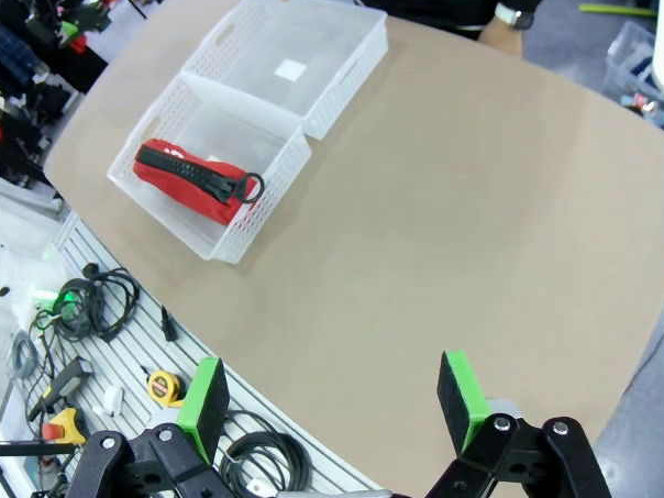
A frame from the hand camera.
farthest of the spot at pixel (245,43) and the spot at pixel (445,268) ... the spot at pixel (245,43)
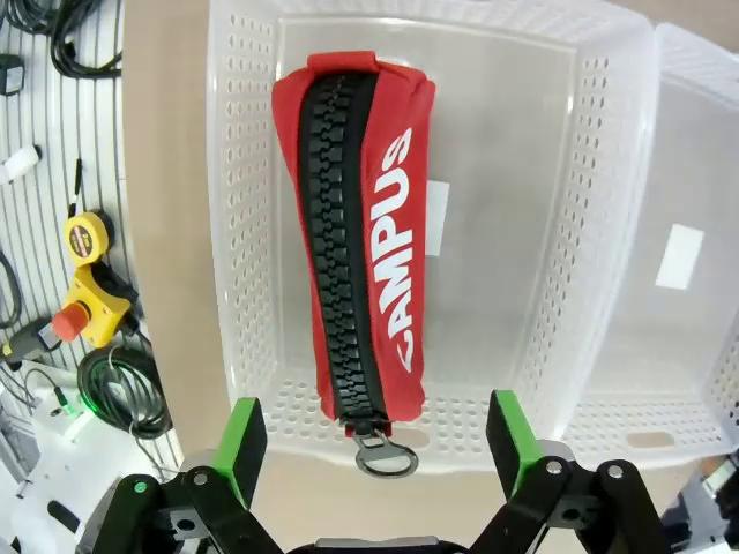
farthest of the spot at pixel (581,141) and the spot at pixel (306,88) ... the spot at pixel (581,141)
